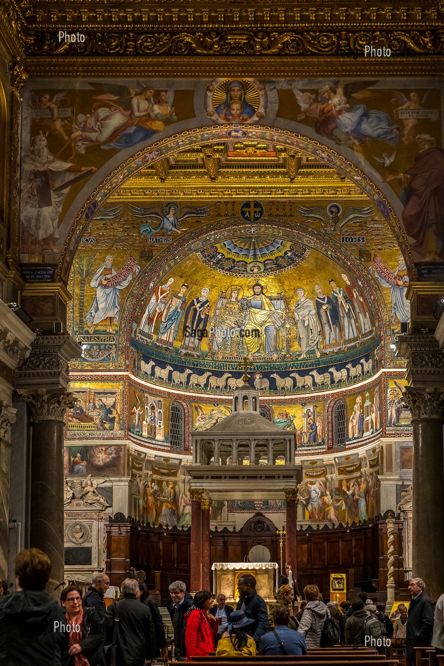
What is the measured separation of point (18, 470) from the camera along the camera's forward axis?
62.3 feet

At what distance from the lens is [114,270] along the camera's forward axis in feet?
103

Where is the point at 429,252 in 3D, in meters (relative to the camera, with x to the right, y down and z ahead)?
(3.99, -1.54, 20.03)

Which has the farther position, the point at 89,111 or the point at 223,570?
the point at 223,570

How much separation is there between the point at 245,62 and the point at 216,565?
11.7 meters

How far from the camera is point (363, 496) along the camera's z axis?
32.2 m

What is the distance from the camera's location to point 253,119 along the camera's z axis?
20.9 m

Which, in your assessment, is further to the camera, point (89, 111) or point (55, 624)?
point (89, 111)

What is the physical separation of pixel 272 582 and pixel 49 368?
29.4ft

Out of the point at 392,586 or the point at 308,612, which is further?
the point at 392,586

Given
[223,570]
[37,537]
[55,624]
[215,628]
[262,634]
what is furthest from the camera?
[223,570]

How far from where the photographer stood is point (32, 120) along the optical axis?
814 inches

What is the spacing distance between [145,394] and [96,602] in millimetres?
22404

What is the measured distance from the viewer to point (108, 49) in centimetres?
2083

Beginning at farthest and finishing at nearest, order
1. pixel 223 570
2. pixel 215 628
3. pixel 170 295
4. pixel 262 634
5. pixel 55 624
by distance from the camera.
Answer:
1. pixel 170 295
2. pixel 223 570
3. pixel 215 628
4. pixel 262 634
5. pixel 55 624

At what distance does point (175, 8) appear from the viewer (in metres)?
20.4

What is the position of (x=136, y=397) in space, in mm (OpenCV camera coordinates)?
(-2667, 2019, 32625)

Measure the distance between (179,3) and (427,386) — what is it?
29.0ft

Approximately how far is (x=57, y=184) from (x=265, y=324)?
1514 centimetres

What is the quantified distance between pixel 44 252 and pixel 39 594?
13849 millimetres

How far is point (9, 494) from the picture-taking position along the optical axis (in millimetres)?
18781

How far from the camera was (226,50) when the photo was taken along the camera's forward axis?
2086cm

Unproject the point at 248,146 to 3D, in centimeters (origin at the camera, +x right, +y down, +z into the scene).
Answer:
(72, -505, 2816)
